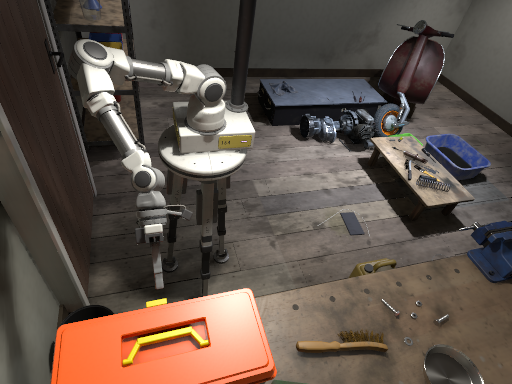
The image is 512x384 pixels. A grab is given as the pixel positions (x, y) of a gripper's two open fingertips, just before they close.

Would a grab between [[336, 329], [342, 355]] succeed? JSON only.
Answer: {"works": true}

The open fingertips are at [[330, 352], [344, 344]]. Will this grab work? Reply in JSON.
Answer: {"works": false, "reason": "too_narrow"}

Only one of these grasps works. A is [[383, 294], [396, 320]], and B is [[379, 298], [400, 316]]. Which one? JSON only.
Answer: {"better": "B", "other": "slips"}

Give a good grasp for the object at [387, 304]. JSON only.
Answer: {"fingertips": [[377, 298], [401, 316]]}

